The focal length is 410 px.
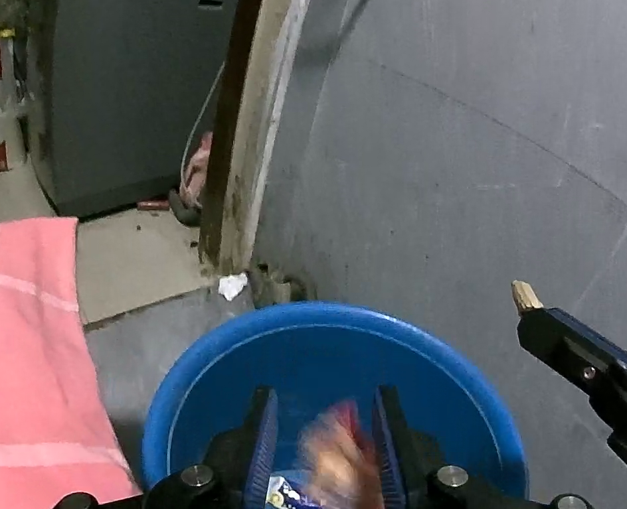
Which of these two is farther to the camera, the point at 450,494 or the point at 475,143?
the point at 475,143

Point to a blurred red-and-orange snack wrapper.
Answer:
(345, 461)

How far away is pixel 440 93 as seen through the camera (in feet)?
1.936

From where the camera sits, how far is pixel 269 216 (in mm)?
927

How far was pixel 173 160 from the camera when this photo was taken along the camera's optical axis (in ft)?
3.555

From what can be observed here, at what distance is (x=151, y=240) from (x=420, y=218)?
0.705 m

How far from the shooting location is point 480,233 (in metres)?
0.591

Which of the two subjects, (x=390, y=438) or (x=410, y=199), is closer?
(x=390, y=438)

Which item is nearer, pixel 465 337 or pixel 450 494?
pixel 450 494

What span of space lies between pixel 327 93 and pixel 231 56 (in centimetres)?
20.9

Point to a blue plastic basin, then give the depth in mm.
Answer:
(184, 398), 260 mm

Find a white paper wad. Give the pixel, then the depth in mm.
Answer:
[232, 285], 930 mm

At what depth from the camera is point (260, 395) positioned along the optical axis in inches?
4.31

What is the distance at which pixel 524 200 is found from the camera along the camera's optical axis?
1.717 ft

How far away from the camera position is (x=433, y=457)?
0.083 m

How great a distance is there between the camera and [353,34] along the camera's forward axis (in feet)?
2.264

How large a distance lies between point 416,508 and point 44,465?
124 mm

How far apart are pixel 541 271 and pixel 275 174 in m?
0.563

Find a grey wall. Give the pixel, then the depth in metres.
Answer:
(584, 112), 0.423 metres

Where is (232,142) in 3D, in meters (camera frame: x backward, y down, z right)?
(-0.807, -0.233, -0.167)

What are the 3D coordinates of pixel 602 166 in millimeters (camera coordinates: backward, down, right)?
(-422, -123, 370)

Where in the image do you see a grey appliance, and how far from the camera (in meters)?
[133, 46], 0.810 meters
